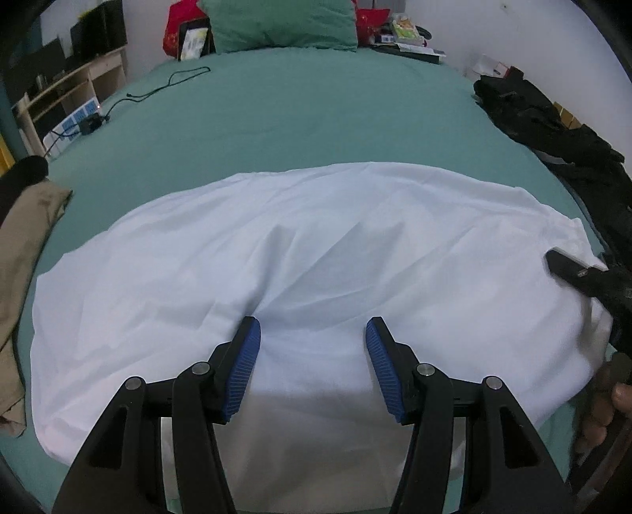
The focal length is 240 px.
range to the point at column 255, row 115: 27.1 cm
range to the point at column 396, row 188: 17.1 cm
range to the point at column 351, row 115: 27.7 cm
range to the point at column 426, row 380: 6.6 cm
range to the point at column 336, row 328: 11.7 cm
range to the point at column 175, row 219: 15.3 cm
